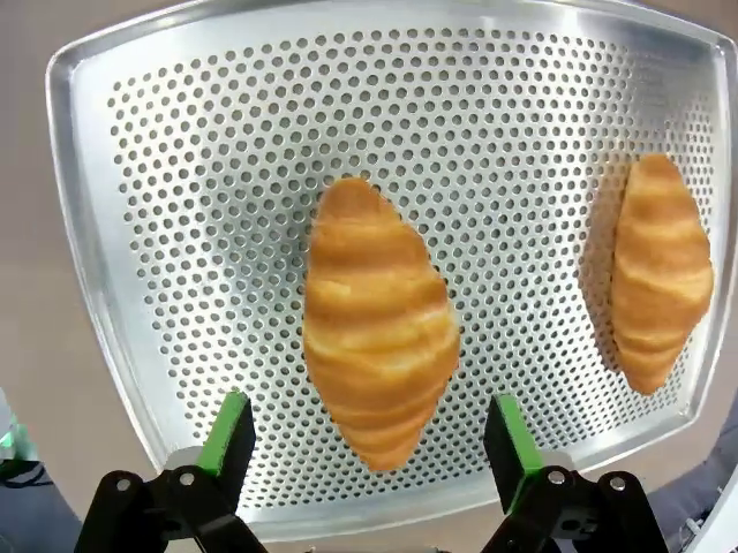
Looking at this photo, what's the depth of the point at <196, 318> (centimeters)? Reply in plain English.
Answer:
From where the picture was taken, the point at <196, 318> is about 19.3 centimeters away.
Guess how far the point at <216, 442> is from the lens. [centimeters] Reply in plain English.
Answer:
The point at <216, 442> appears at a camera distance of 10.4 centimeters.
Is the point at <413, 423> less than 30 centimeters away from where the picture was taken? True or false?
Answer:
true
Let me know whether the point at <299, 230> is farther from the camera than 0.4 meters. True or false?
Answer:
false
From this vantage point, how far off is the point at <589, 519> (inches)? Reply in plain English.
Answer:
Relative to the camera, the point at <589, 519> sits at a depth of 3.0 inches.
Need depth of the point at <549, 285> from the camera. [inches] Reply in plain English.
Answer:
The range from the camera to the point at <549, 285> is 8.3 inches.
